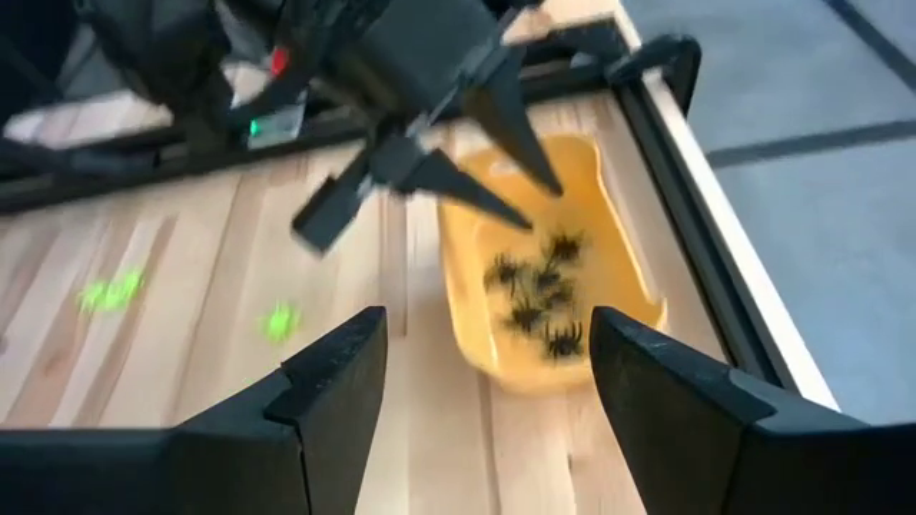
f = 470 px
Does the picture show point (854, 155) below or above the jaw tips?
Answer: Above.
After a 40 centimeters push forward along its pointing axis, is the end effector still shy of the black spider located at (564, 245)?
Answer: No.
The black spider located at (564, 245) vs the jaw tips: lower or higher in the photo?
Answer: Higher.
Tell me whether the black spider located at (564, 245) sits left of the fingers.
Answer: No.
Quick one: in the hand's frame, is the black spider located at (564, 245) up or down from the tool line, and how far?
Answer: Down: 5.0 centimeters.
